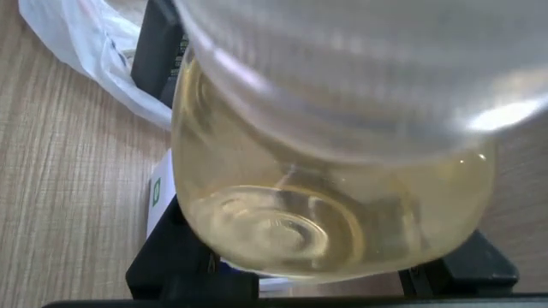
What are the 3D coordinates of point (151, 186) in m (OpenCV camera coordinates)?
(-0.091, 0.025, 0.207)

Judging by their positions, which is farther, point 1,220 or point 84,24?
point 84,24

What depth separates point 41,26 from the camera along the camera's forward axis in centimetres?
21.9

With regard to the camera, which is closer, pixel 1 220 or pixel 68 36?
pixel 1 220

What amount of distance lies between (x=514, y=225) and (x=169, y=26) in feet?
1.192

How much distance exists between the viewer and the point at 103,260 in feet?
0.559

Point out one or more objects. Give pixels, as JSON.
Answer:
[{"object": "scanner", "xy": [163, 197]}, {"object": "bottle", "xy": [343, 171]}]

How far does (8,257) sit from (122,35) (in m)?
0.176

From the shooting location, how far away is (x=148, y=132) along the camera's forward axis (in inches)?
9.03

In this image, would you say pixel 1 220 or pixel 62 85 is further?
pixel 62 85

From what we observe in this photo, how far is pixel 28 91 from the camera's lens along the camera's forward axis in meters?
0.195

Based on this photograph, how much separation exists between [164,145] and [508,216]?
342mm

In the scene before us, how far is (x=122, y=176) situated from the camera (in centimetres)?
20.1

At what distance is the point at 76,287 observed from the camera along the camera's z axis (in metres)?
0.158

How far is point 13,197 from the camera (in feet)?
0.533

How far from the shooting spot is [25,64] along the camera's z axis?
20.2 centimetres

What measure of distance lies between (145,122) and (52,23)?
106 mm

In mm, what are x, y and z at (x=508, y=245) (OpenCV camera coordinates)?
(237, 94, 279)
